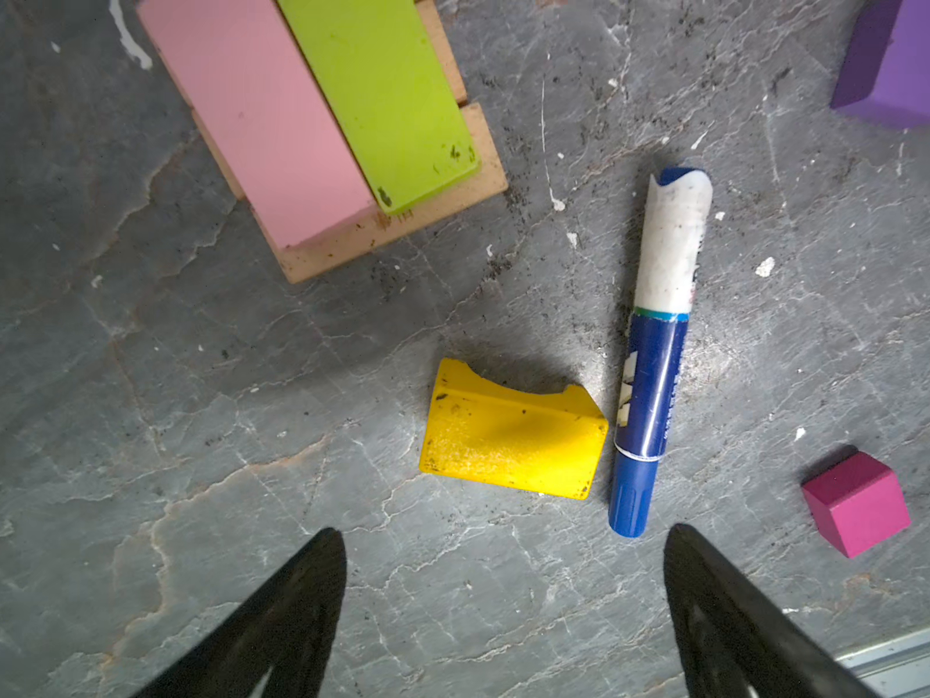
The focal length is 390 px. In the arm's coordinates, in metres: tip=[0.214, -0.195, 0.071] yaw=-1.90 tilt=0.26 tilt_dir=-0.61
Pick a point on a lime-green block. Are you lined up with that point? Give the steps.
Lime-green block: at (365, 47)
Where the gripper would land: (495, 474)
Gap right in the picture ≈ -0.032 m
Gap up in the picture ≈ 0.114 m
Picture right, in the arm's axes = (cos(yaw), sin(yaw)) = (cos(-1.90), sin(-1.90)) = (-0.323, -0.946)
Picture up, in the arm's axes = (-sin(yaw), cos(yaw)) = (0.946, -0.323)
Move = gap right * picture right + gap up * picture up = -0.032 * (-0.323, -0.946) + 0.114 * (0.946, -0.323) = (0.118, -0.007) m
New position = tip + move = (0.214, -0.195) + (0.118, -0.007) = (0.332, -0.202) m
Length of the move = sqrt(0.118^2 + (-0.007)^2) = 0.118 m
Lined up (within 0.02 m)? 0.118 >= 0.02, so no
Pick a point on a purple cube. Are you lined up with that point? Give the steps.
Purple cube: at (916, 39)
Where the gripper would land: (495, 474)
Gap right in the picture ≈ 0.132 m
Gap up in the picture ≈ 0.127 m
Picture right, in the arm's axes = (cos(yaw), sin(yaw)) = (cos(-1.90), sin(-1.90)) = (-0.323, -0.946)
Picture up, in the arm's axes = (-sin(yaw), cos(yaw)) = (0.946, -0.323)
Move = gap right * picture right + gap up * picture up = 0.132 * (-0.323, -0.946) + 0.127 * (0.946, -0.323) = (0.078, -0.166) m
New position = tip + move = (0.214, -0.195) + (0.078, -0.166) = (0.292, -0.361) m
Length of the move = sqrt(0.078^2 + (-0.166)^2) = 0.183 m
Lined up (within 0.02 m)? 0.183 >= 0.02, so no
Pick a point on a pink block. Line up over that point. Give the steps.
Pink block: at (854, 498)
Where the gripper would land: (495, 474)
Gap right in the picture ≈ 0.149 m
Gap up in the picture ≈ -0.026 m
Picture right, in the arm's axes = (cos(yaw), sin(yaw)) = (cos(-1.90), sin(-1.90)) = (-0.323, -0.946)
Picture up, in the arm's axes = (-sin(yaw), cos(yaw)) = (0.946, -0.323)
Move = gap right * picture right + gap up * picture up = 0.149 * (-0.323, -0.946) + (-0.026) * (0.946, -0.323) = (-0.073, -0.133) m
New position = tip + move = (0.214, -0.195) + (-0.073, -0.133) = (0.141, -0.328) m
Length of the move = sqrt((-0.073)^2 + (-0.133)^2) = 0.152 m
Lined up to begin with (within 0.02 m)? 0.152 >= 0.02, so no
